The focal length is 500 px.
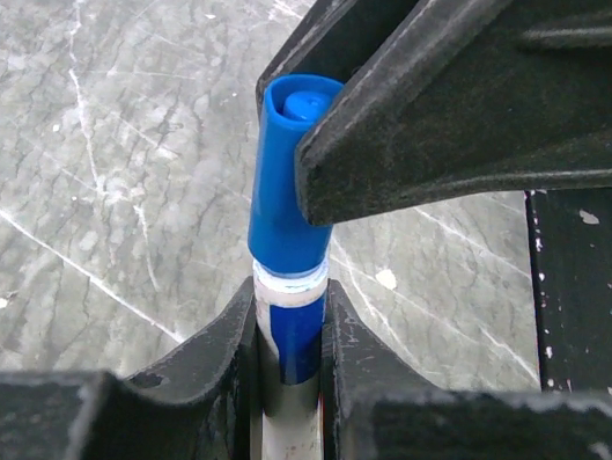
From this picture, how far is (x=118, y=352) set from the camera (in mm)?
193

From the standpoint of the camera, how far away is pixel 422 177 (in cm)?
7.2

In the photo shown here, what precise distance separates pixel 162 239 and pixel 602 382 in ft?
0.671

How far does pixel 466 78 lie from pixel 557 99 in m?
0.018

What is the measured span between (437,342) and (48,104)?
0.228 meters

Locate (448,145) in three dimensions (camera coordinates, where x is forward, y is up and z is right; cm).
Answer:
(7.0, 1.2, 2.0)

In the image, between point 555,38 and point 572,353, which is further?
point 572,353

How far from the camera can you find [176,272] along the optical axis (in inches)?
8.52

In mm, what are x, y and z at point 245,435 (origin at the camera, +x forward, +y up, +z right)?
(83, -34, -10)

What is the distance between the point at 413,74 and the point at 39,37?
11.91 inches

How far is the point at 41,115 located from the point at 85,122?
2.2 cm

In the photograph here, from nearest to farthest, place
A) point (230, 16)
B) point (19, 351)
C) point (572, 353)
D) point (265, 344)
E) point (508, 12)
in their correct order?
point (508, 12) → point (265, 344) → point (19, 351) → point (572, 353) → point (230, 16)

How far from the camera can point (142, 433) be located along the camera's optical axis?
4.4 cm

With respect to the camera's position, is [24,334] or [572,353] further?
[572,353]

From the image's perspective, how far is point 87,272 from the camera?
21.0cm

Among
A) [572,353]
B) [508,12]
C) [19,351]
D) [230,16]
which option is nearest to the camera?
[508,12]

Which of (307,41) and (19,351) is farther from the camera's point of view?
(19,351)

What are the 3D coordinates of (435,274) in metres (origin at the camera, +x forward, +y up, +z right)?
(0.236, -0.021, 0.062)

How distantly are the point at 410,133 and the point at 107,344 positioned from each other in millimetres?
167

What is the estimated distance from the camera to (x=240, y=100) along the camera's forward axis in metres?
0.287

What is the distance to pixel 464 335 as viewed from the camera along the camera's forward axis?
0.219 meters

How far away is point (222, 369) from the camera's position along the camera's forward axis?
0.080 metres

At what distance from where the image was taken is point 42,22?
0.990 ft
